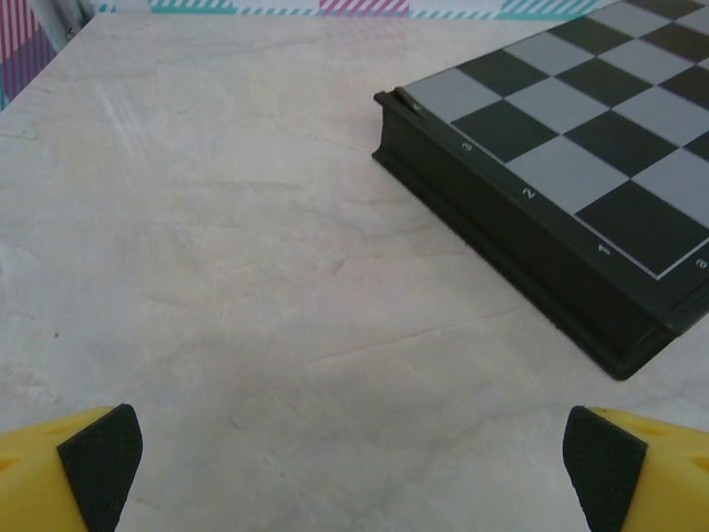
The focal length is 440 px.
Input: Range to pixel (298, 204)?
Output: 24.9 cm
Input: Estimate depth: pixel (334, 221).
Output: 24.0 cm
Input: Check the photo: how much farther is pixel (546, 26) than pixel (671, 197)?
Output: 18.9 cm
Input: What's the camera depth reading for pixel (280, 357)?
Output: 19.1 cm
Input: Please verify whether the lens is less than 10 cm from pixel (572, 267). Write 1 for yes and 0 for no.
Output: 0
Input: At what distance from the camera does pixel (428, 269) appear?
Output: 21.9 cm
